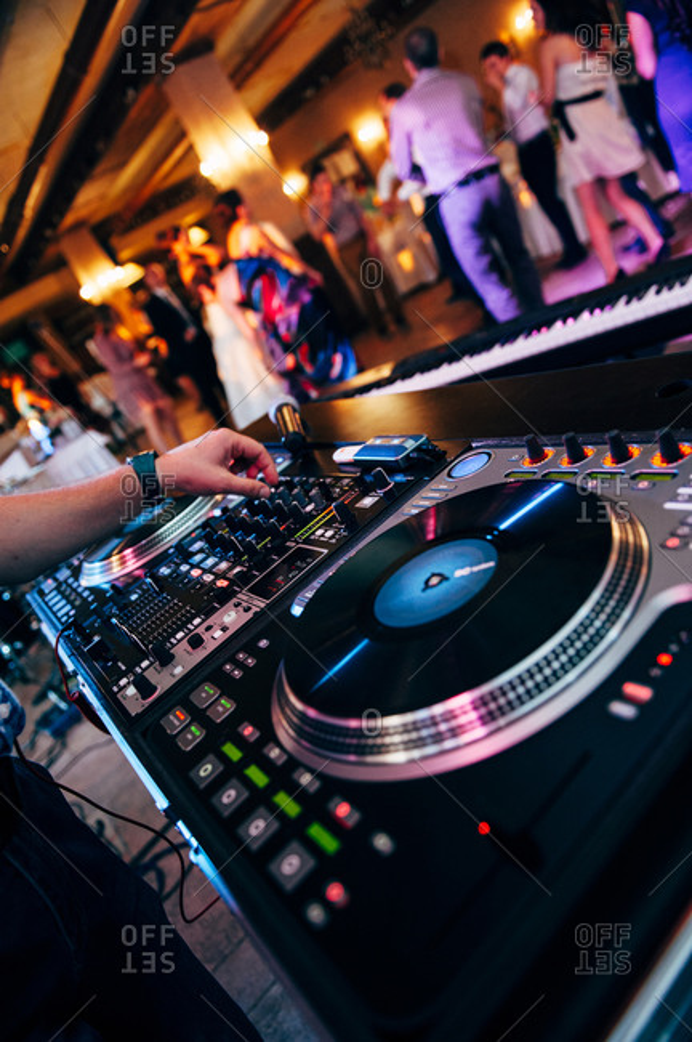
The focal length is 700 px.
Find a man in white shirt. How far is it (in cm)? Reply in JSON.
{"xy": [463, 177], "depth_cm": 320.9}
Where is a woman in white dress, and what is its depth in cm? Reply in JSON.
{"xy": [228, 331], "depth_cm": 425.9}
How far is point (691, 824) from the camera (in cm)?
48.0
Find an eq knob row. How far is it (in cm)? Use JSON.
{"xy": [614, 451], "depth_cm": 70.3}
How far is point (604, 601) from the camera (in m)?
0.550
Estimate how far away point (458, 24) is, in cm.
589.9
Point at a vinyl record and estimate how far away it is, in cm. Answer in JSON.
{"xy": [458, 619], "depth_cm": 59.0}
